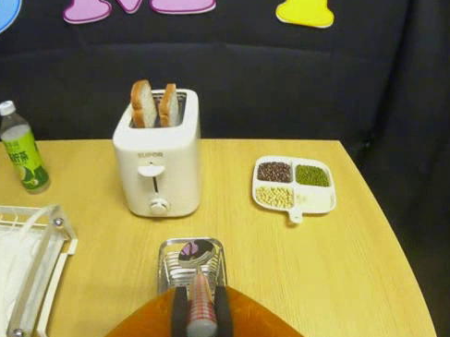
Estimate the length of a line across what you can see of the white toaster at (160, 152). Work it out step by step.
Physical span ≈ 12.2 cm
Edges: (116, 154), (200, 152)
Apparent span = √((200 − 116)² + (154 − 152)²) = 84 px
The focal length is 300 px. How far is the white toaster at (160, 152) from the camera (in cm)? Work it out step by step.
Distance from the camera = focal length × physical span / apparent span = 300 × 12.2 / 84 = 43.6 cm
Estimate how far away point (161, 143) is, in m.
0.412
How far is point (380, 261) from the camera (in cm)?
39.9
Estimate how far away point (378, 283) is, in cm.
36.5
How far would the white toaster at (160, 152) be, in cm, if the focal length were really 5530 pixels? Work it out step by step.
Distance from the camera = focal length × physical span / apparent span = 5530 × 12.2 / 84 = 803.2 cm
